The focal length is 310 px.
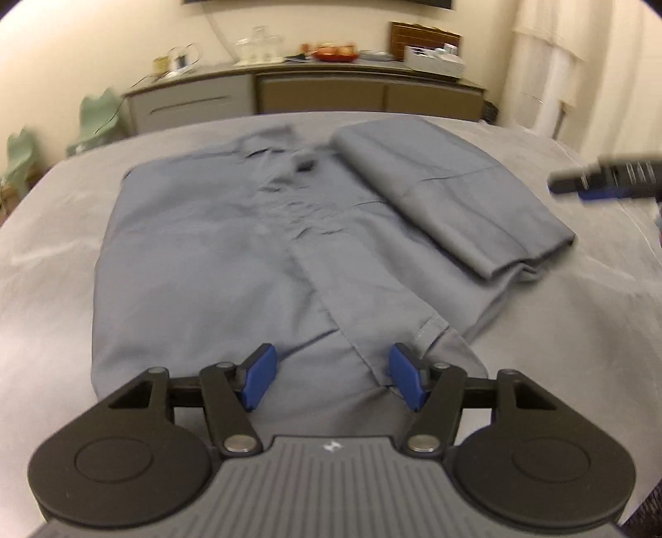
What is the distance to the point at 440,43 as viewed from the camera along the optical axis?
1.234 meters

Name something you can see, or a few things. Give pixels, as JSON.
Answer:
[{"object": "grey-blue button-front cotton shirt", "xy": [215, 248]}]

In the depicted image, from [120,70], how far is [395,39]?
4.925 ft

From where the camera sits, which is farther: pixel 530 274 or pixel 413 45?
pixel 413 45

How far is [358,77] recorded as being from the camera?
3.763 ft

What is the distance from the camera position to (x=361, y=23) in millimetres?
1185

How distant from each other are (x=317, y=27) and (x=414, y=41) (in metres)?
0.514

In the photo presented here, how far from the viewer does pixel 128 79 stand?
3.706ft

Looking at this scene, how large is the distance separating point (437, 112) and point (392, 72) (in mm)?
299

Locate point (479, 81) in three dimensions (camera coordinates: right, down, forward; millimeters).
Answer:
(918, -1249, 1456)

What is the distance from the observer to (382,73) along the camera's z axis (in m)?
1.146

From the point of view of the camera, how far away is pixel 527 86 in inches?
46.55

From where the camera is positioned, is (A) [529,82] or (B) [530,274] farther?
(A) [529,82]

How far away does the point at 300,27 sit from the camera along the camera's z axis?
1.169 meters

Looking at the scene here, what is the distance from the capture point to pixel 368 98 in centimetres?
120.7

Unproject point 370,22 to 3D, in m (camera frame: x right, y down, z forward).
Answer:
(0.200, -1.364, 1.185)

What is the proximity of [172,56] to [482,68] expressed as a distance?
177.4cm
